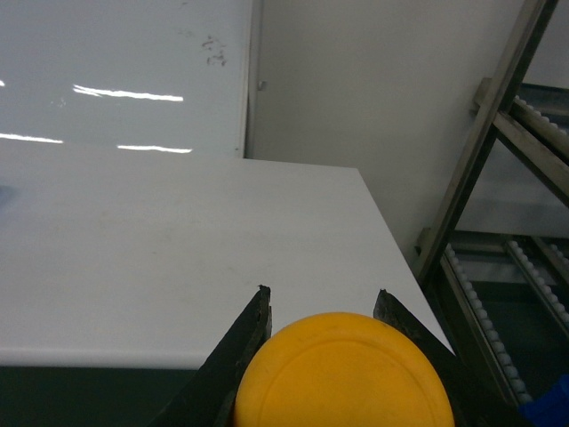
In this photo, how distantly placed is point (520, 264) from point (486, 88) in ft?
2.043

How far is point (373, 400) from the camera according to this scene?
6.1 cm

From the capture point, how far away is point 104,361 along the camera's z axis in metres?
0.343

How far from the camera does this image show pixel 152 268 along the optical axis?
0.446m

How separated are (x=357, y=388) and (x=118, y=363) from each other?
1.148ft

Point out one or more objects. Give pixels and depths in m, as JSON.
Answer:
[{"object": "yellow button", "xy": [344, 373], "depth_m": 0.063}, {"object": "metal rack", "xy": [537, 149], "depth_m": 0.768}]

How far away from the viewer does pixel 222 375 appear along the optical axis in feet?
0.221

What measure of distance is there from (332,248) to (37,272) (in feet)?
1.231

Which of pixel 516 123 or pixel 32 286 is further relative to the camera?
pixel 516 123

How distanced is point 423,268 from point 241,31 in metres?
0.875

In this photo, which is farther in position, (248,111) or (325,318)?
(248,111)

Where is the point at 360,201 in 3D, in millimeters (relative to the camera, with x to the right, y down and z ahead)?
(130, -41, 653)

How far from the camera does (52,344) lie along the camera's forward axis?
343 mm

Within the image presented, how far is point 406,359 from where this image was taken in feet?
0.217

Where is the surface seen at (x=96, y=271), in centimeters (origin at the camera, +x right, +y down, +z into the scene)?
(-23.2, 5.7, 42.9)

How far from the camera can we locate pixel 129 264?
1.465ft

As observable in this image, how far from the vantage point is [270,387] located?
6.2cm

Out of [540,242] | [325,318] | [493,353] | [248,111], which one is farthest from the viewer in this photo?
[540,242]
